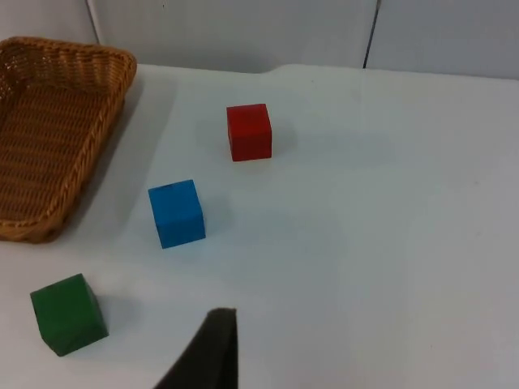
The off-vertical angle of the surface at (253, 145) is 1 deg.
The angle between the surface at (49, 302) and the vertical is 89 deg.
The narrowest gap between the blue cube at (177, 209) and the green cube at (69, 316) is 3 in.
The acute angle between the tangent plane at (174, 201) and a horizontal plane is 1 deg.
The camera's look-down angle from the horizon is 53 deg.
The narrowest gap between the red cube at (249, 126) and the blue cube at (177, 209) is 3 in.
